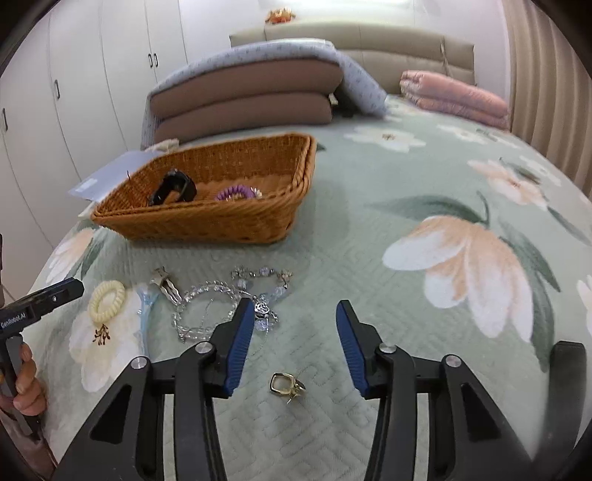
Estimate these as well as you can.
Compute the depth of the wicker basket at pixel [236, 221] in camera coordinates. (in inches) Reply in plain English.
Seen from the camera, the wicker basket at pixel [236, 221] lies at a depth of 7.3 inches.
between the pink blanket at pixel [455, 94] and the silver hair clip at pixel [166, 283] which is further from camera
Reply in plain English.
In terms of distance to the camera, between the pink blanket at pixel [455, 94] and the silver hair clip at pixel [166, 283] the larger belongs to the pink blanket.
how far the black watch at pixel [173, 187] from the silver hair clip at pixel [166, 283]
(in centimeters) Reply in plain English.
The black watch at pixel [173, 187] and the silver hair clip at pixel [166, 283] sit about 14.1 centimeters from each other.
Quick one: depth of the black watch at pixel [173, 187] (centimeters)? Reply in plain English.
The distance between the lens and the black watch at pixel [173, 187] is 26.4 centimeters.
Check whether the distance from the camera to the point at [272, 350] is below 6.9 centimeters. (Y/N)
N
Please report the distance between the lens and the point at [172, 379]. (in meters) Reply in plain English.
The point at [172, 379] has a depth from the camera of 0.062 meters.
